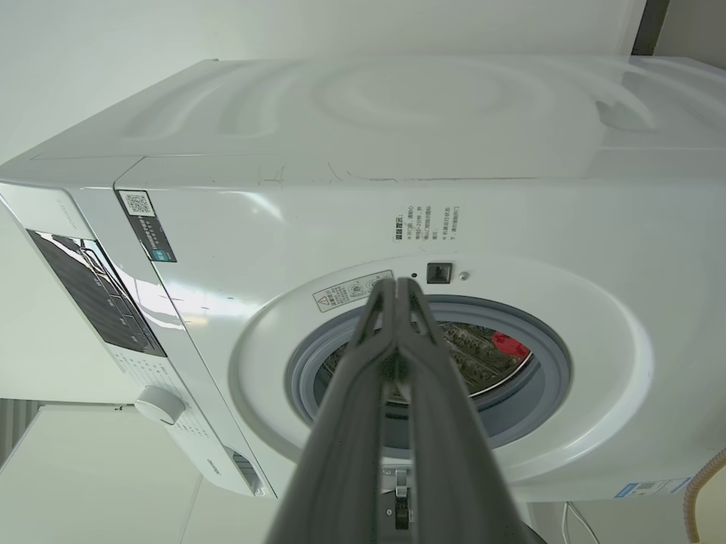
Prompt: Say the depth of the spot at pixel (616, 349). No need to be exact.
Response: 0.39 m

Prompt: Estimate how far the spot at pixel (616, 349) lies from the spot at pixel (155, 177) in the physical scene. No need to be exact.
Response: 0.48 m

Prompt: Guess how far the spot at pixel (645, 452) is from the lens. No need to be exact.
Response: 0.51 m

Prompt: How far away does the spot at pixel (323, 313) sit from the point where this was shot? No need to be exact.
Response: 0.38 m

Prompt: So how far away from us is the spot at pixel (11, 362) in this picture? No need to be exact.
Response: 1.46 m

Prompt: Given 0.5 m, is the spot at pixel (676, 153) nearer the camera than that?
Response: yes

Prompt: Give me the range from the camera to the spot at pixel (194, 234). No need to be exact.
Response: 0.31 m

